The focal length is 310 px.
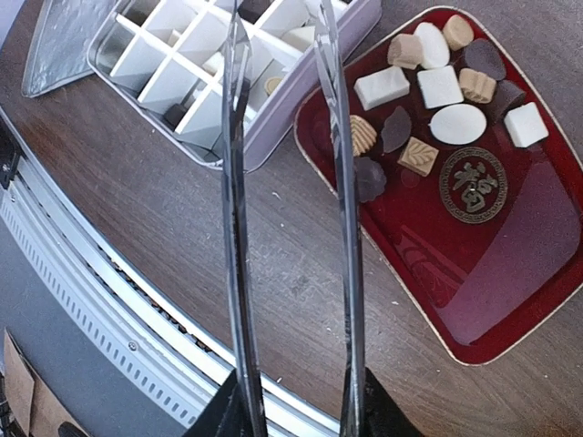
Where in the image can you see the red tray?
[510,273]

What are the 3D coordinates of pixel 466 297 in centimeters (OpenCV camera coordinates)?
(12.9, 6.1, 20.4)

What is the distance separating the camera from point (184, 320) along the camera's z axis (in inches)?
10.12

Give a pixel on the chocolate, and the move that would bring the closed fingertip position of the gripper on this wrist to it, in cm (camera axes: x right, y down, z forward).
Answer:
(458,123), offset (10.7, -11.7, 8.9)

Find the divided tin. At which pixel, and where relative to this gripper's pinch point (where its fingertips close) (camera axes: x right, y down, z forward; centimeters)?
(287, 118), offset (-0.8, -12.2, 11.5)

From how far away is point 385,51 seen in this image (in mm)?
191

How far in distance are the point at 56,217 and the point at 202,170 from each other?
21.2 centimetres

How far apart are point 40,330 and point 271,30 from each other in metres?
0.467

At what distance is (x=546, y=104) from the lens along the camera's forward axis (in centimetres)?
17.9

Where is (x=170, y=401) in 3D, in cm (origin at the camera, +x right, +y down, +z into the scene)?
(-13.2, 19.5, 26.7)

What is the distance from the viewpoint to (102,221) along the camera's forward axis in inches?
10.63

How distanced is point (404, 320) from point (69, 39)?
474 millimetres

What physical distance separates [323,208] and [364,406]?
0.165 m

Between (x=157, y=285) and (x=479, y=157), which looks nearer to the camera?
(x=479, y=157)

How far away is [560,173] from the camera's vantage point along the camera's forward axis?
0.585ft

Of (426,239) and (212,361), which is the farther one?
(212,361)

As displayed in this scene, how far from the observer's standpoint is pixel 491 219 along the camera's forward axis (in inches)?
7.71

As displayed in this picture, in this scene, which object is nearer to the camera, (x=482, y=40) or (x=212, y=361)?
(x=482, y=40)

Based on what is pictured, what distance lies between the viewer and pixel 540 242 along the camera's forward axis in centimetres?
18.8

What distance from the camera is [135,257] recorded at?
0.264 metres
